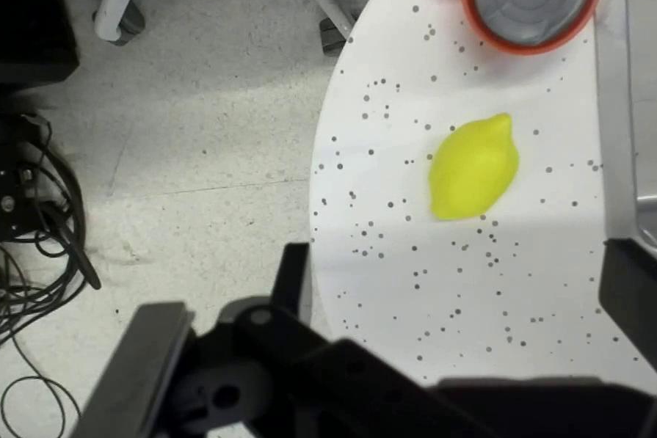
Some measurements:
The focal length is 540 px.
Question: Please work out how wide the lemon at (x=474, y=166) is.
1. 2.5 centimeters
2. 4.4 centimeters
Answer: 2. 4.4 centimeters

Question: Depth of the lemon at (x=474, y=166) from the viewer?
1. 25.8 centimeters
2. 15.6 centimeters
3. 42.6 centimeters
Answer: 1. 25.8 centimeters

